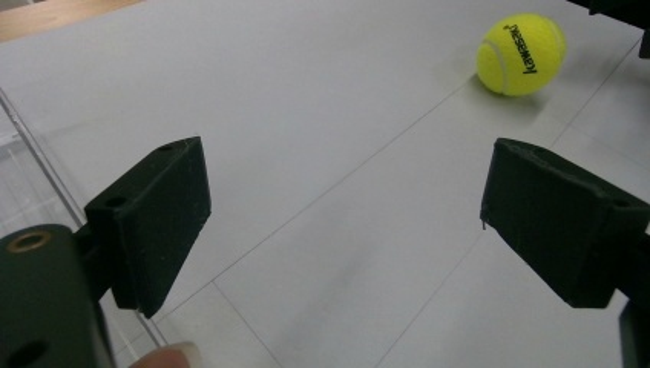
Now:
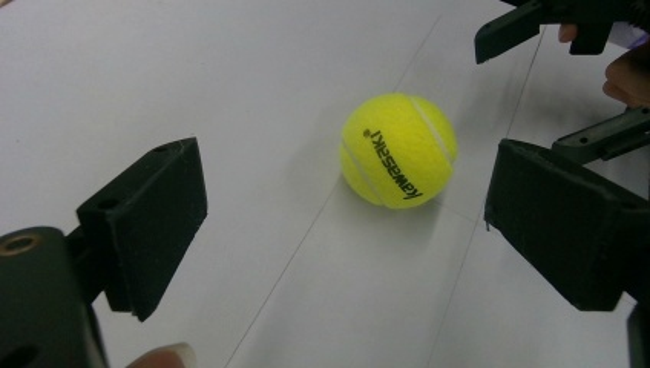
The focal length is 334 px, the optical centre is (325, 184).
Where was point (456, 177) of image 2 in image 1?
[556, 99]
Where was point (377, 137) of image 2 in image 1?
[514, 27]
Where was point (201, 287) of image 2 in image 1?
[376, 105]
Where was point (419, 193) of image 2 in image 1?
[535, 70]
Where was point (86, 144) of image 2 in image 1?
[309, 30]
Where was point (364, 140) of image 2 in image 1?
[503, 31]
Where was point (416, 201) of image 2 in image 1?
[530, 83]
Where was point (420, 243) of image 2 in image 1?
[525, 123]
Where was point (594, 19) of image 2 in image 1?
out of view
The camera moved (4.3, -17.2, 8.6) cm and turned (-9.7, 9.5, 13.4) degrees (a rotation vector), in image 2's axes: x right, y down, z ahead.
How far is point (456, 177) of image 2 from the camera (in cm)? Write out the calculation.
In image 1: (556, 99)
Lens distortion: small
Without the rotation = (556, 99) rotated by (9.7, -9.5, -13.4) degrees = (464, 2)
Shift in y = 2 - 177 = -175 px
Pixels from centre = 2 - 184 = -182 px
Depth = (focal length × move down - pixels from centre × move ahead) / shift = (334 × (-17.2) - (-182) × 8.6) / (-175) = (-5744.8 - (-1565.2)) / (-175) = -4179.6 / (-175) = 23.9 cm
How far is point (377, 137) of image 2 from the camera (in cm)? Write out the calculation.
In image 1: (514, 27)
Lens distortion: small
Without the rotation = (514, 27) rotated by (9.7, -9.5, -13.4) degrees = (415, -70)
Shift in y = -70 - 137 = -207 px
Pixels from centre = -70 - 184 = -254 px
Depth = (focal length × move down - pixels from centre × move ahead) / shift = (334 × (-17.2) - (-254) × 8.6) / (-207) = (-5744.8 - (-2184.4)) / (-207) = -3560.4 / (-207) = 17.2 cm
